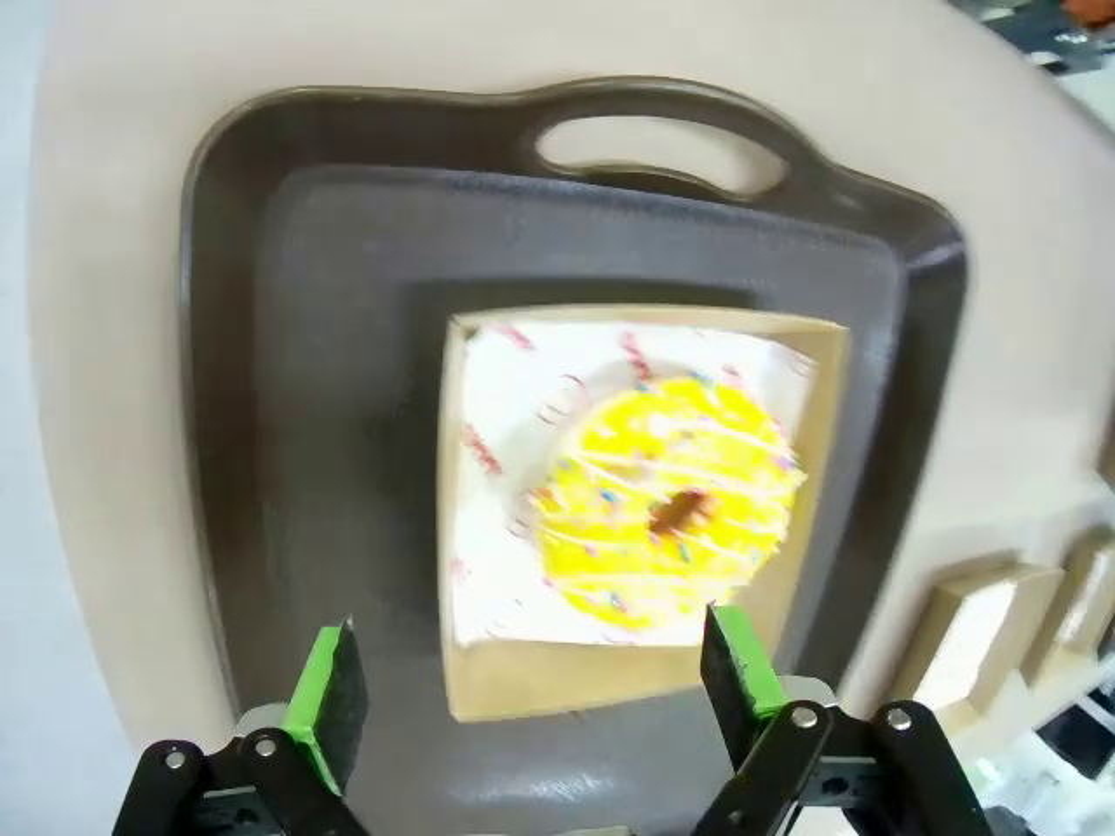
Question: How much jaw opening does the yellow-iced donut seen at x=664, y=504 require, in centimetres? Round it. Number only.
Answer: 9

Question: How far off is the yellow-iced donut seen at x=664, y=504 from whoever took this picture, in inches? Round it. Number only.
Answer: 8

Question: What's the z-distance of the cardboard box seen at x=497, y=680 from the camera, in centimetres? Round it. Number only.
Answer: 23

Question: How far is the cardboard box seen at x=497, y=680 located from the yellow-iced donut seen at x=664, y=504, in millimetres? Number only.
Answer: 95

